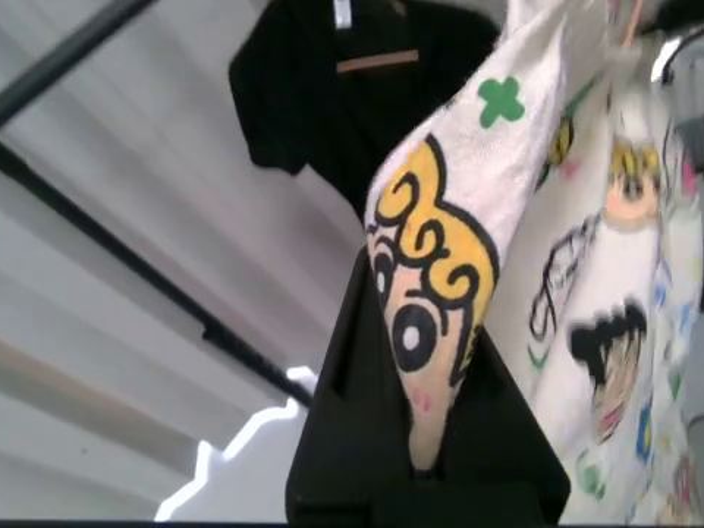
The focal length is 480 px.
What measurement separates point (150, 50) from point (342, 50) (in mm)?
418

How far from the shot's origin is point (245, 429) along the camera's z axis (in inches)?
58.32

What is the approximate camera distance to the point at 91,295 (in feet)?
3.27

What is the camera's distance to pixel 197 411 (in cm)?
126.7

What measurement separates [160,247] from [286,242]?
274 millimetres

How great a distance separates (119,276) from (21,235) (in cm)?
19.2

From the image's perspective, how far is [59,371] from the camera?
39.85 inches

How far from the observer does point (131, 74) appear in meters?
0.84

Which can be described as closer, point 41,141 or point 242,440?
point 41,141

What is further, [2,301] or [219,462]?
[219,462]

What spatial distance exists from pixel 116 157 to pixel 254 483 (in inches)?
38.24

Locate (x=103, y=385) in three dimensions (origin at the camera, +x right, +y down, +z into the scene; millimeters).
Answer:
(-565, 275, 1078)

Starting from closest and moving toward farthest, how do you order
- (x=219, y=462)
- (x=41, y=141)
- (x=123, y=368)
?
(x=41, y=141) → (x=123, y=368) → (x=219, y=462)

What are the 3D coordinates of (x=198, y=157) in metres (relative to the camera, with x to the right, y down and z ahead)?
(-0.307, -0.212, 0.953)

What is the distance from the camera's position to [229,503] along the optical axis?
1365 millimetres

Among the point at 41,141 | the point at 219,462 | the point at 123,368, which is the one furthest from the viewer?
the point at 219,462

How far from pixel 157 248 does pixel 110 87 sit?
0.33 meters

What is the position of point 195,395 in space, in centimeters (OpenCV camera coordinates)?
(-40.6, 34.1, 123.5)

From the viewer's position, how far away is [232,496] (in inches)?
54.09

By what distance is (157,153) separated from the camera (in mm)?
920

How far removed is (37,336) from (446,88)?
3.009 feet

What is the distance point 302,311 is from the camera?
123.7 centimetres
